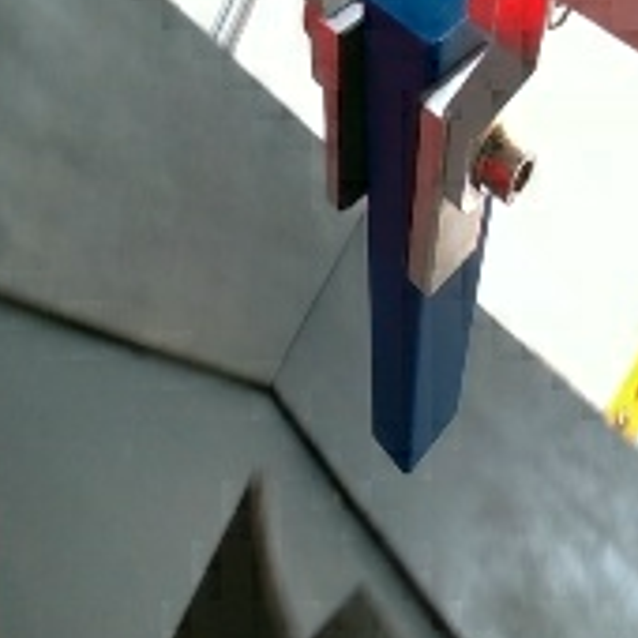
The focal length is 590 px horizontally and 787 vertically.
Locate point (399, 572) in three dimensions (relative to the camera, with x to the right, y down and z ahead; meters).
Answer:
(0.056, 0.132, 0.403)

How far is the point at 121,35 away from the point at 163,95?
0.040 meters

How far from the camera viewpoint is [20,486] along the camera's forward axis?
0.246 metres

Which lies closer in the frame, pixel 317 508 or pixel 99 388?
pixel 99 388

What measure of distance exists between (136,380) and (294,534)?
123mm

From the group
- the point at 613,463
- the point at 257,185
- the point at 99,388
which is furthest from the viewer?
the point at 257,185

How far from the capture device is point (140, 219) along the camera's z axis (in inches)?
16.27

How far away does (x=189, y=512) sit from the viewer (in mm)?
308

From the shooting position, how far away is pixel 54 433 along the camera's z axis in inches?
11.27

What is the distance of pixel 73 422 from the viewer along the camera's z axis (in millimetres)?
303

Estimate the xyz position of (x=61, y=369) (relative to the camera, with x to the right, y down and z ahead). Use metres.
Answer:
(-0.140, 0.021, 0.331)

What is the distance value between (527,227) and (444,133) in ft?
1.950

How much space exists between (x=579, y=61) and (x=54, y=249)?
59.5 cm

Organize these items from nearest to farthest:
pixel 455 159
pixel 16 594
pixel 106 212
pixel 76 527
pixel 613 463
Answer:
pixel 455 159, pixel 16 594, pixel 76 527, pixel 106 212, pixel 613 463

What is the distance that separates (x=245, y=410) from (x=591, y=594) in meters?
0.262

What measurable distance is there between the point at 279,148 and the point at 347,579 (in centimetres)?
30.5

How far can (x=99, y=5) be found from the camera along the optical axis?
1.336 feet

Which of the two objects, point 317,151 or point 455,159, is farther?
point 317,151

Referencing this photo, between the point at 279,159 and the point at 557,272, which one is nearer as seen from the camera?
the point at 279,159

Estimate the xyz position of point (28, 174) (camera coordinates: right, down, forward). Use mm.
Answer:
(-169, -63, 355)

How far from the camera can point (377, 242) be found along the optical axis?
0.506 feet

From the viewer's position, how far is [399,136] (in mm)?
128

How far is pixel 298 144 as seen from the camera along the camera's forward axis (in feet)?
1.850
